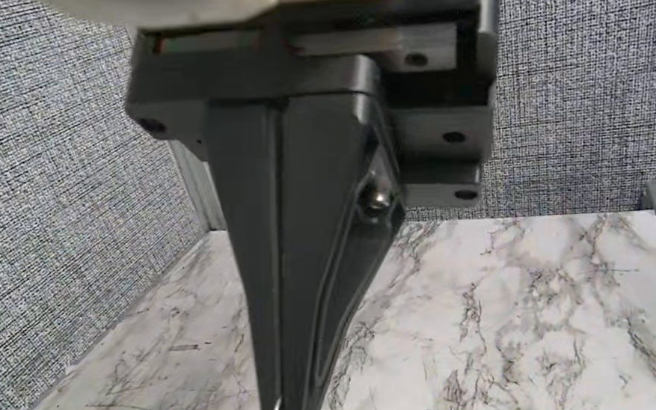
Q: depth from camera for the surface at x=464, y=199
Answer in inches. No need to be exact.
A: 7
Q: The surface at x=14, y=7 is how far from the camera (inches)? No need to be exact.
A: 26
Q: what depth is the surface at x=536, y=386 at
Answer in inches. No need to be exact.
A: 17
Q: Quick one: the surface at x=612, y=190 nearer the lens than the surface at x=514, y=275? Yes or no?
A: no
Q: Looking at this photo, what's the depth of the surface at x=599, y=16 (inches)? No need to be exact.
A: 26
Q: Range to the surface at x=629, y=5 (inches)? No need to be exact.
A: 25
